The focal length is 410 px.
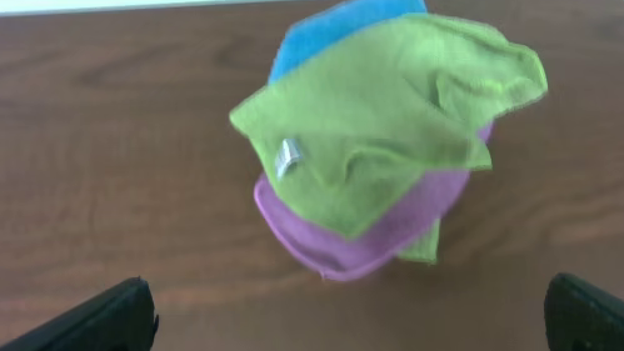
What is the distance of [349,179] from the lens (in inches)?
12.47

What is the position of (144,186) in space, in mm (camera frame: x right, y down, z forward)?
(-146, 10, 368)

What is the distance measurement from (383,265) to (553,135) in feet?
0.775

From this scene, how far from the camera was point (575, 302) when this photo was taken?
0.266ft

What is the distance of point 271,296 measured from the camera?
32.6cm

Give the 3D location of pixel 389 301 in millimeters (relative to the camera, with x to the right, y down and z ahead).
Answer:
(63, 101, 325)

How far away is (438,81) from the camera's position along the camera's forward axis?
0.986 ft

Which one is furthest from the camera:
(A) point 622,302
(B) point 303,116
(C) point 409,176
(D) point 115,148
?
(D) point 115,148

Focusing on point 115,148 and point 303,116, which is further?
point 115,148

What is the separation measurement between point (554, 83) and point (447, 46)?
8.04 inches

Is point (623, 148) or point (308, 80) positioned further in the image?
point (623, 148)

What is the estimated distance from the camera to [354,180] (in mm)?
320

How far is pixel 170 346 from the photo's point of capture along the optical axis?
12.13 inches

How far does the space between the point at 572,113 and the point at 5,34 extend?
0.616 meters

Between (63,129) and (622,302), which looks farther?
(63,129)

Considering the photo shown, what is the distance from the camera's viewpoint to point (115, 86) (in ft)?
1.378

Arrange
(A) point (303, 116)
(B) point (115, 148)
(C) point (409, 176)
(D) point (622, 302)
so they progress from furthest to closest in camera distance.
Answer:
(B) point (115, 148) > (C) point (409, 176) > (A) point (303, 116) > (D) point (622, 302)

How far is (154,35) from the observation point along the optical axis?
0.455 m

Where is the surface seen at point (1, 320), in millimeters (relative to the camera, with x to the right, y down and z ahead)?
(-226, 106, 315)

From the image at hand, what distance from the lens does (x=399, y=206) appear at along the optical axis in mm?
337

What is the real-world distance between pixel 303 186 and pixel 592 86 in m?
0.364

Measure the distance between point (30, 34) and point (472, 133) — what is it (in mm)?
464

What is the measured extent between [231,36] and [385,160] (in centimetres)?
26.2
